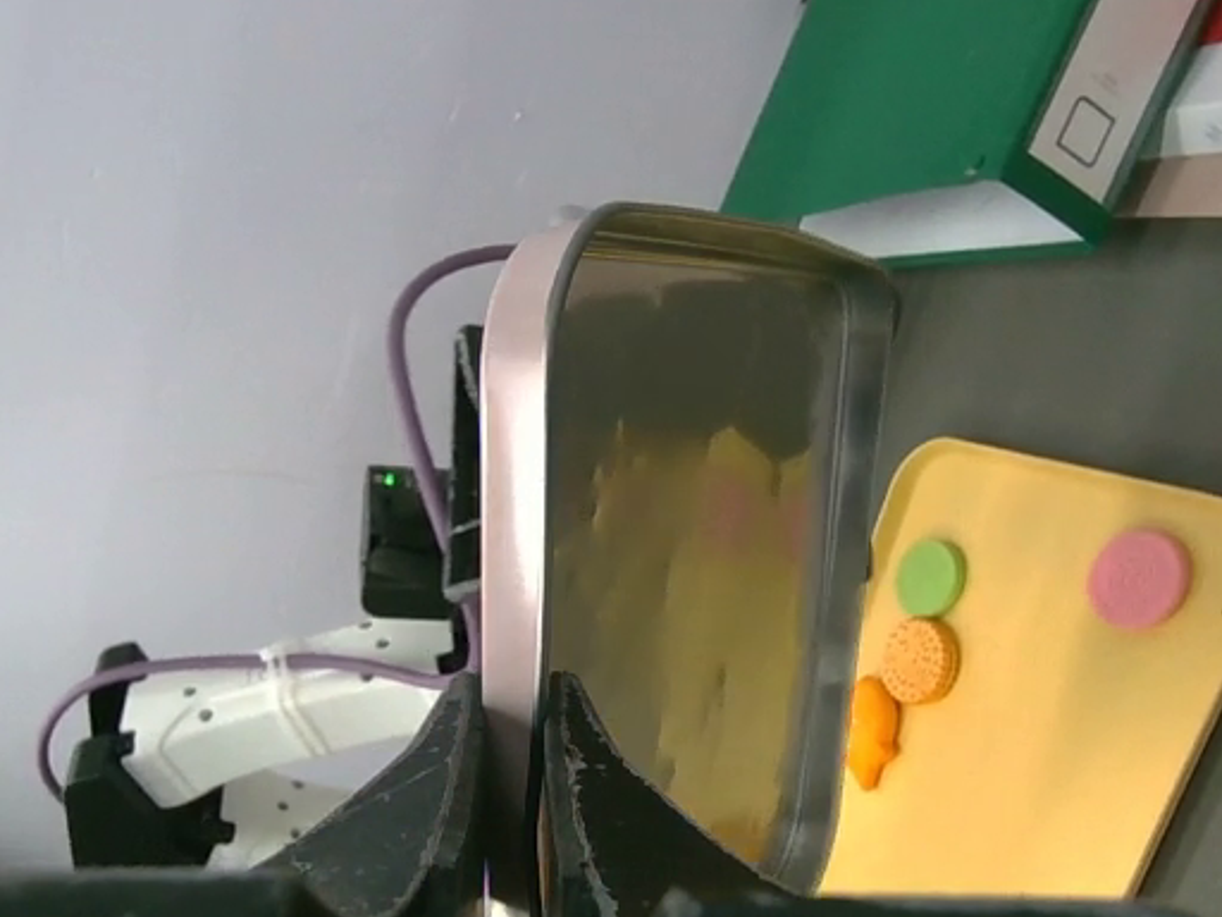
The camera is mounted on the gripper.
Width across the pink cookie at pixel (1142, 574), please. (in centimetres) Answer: 4.5 centimetres.
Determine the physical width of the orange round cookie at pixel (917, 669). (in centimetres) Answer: 4.4 centimetres.
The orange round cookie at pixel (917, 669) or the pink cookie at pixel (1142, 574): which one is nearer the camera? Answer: The pink cookie.
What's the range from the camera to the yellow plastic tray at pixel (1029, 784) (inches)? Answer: 17.4 inches.
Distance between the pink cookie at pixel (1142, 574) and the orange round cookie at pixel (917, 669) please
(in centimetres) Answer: 12.7 centimetres.
